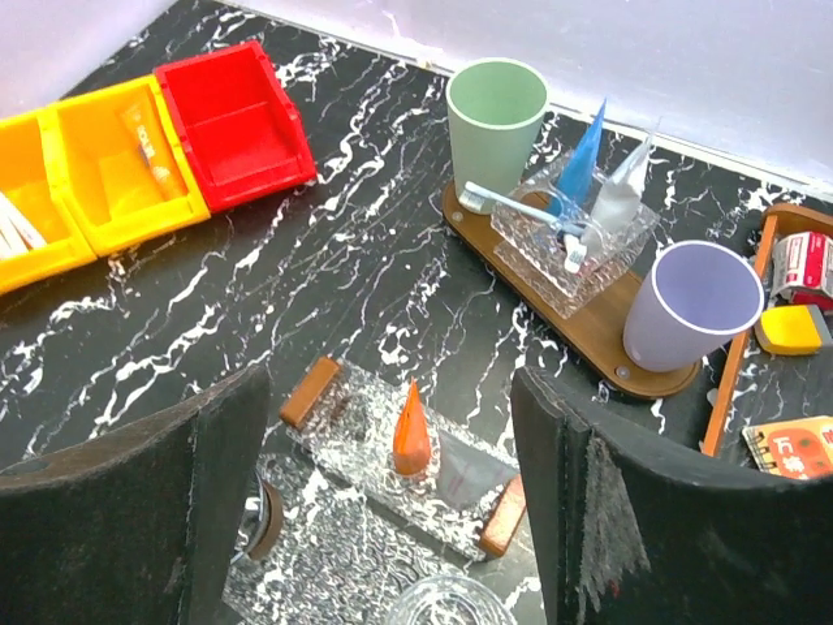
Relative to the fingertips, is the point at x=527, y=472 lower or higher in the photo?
Lower.
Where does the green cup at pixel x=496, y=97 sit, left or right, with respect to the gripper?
Right.
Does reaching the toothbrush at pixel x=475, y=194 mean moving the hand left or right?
Right.
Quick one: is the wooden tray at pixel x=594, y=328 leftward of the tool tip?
No.
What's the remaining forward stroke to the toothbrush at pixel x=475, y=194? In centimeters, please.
~23.5 centimeters.
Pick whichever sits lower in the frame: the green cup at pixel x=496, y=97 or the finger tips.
The finger tips.
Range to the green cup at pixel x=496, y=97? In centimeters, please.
~46.6 centimeters.
